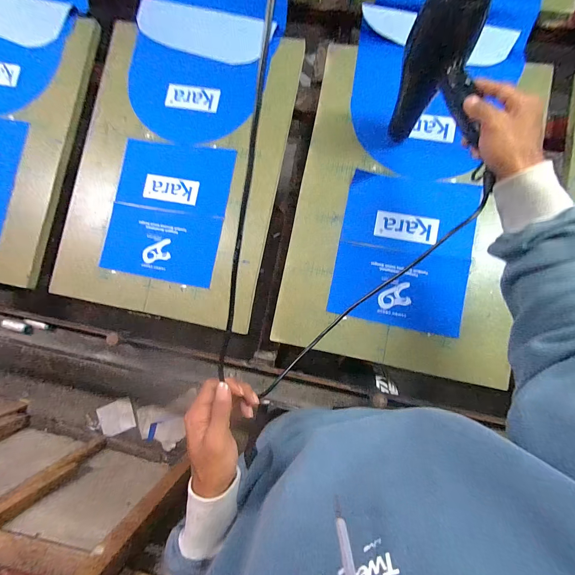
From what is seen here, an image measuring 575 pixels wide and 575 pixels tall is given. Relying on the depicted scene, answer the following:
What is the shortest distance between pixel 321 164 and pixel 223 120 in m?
0.238

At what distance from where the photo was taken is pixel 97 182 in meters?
0.627

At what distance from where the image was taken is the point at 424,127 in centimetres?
55.9

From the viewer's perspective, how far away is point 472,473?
214mm

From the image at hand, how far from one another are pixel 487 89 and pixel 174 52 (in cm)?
64.2

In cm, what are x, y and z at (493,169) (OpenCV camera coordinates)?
(24.5, -14.0, 33.3)

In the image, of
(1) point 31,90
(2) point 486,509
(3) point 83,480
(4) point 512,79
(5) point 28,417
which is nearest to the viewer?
(2) point 486,509

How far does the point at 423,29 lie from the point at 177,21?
1.881ft

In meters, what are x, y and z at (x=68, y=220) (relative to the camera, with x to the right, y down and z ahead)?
(-0.492, -0.151, 0.630)

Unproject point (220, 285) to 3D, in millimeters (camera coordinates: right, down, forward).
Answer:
(-138, -3, 579)

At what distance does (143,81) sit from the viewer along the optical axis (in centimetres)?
62.6

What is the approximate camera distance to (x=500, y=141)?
311mm

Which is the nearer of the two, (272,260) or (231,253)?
(231,253)

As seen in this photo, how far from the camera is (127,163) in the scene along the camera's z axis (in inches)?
24.56

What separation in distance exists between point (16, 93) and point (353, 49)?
802mm

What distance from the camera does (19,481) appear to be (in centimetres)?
104.9

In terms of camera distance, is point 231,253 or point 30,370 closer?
point 231,253

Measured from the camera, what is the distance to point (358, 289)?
0.549 meters

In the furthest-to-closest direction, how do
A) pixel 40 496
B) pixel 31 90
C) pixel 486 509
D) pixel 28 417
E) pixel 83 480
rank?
pixel 28 417
pixel 83 480
pixel 40 496
pixel 31 90
pixel 486 509

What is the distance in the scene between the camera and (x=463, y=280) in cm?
52.7

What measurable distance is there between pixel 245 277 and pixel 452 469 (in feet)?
1.451

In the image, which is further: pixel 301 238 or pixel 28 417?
pixel 28 417

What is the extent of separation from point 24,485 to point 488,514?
1.456m
